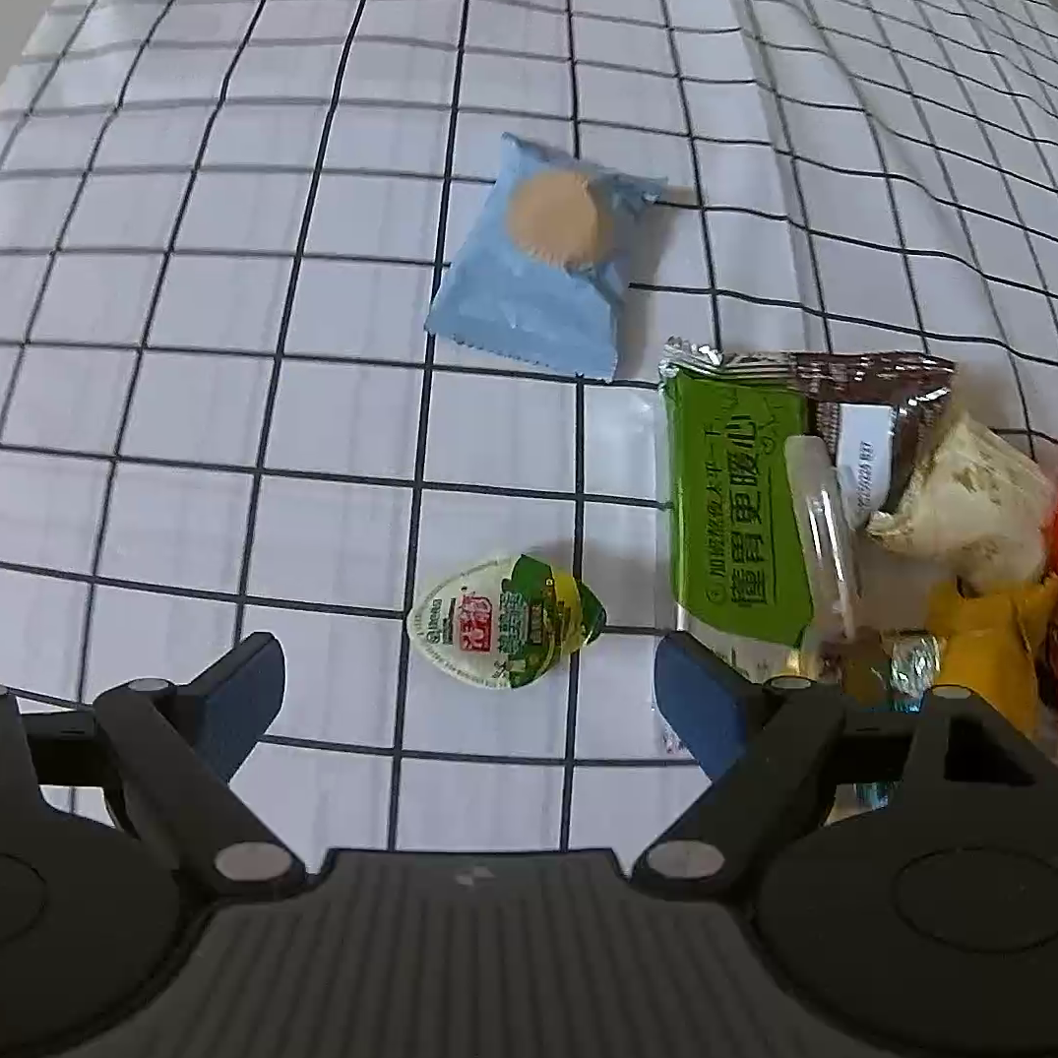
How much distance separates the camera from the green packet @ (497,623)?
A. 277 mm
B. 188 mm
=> B.
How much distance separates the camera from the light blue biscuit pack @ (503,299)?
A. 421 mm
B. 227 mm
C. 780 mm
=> B.
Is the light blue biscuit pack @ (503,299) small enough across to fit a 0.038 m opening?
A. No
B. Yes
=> A.
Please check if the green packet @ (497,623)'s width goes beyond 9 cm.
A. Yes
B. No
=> B.
